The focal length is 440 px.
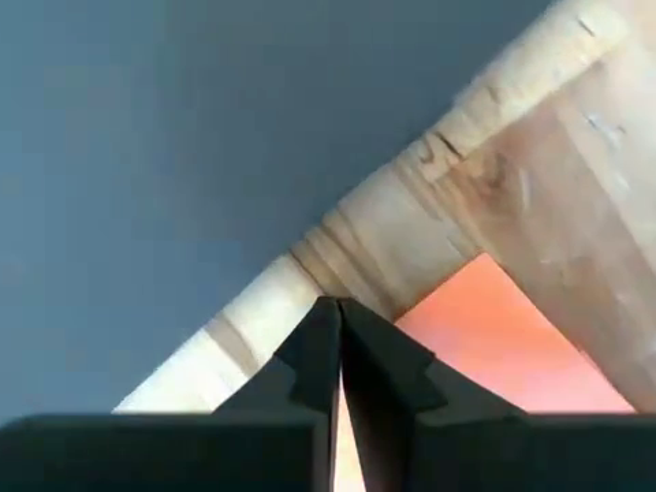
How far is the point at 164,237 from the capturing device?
0.359 ft

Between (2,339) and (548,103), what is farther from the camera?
(2,339)

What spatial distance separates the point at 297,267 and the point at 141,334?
0.166 ft

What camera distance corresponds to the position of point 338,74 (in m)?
0.090

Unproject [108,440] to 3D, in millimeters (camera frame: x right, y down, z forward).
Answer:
(-17, 15, 32)

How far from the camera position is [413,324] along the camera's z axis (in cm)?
10.3

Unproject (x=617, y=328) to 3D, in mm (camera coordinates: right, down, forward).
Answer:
(60, 17, 95)

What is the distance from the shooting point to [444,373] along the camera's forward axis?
6.8 cm

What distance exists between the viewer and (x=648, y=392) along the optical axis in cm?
9.8

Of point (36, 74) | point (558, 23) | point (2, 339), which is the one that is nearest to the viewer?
point (558, 23)

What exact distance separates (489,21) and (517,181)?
0.100 ft

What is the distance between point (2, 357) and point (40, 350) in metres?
0.017

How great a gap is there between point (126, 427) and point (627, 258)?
96 millimetres

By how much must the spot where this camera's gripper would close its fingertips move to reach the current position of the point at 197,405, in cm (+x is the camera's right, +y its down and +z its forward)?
(-4.3, 2.7, 1.6)

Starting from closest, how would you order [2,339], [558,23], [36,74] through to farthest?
[558,23]
[36,74]
[2,339]

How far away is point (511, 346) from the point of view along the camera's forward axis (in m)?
0.100

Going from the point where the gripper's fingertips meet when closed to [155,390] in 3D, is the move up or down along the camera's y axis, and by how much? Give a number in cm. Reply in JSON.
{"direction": "down", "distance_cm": 2.3}

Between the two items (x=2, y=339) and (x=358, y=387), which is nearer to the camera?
(x=358, y=387)

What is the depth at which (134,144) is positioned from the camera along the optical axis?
0.103 metres

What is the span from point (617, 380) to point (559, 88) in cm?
6.3

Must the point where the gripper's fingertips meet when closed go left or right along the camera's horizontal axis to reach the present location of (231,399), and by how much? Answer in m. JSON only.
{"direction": "left", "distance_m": 0.018}

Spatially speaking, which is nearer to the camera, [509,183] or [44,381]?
[509,183]

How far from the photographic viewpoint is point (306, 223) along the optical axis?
3.99 inches

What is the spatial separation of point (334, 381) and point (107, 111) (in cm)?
8.3

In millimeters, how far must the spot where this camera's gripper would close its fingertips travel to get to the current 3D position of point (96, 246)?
69

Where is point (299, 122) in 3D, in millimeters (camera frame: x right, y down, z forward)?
(-6, -26, 94)

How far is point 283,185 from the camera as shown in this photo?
9.9cm
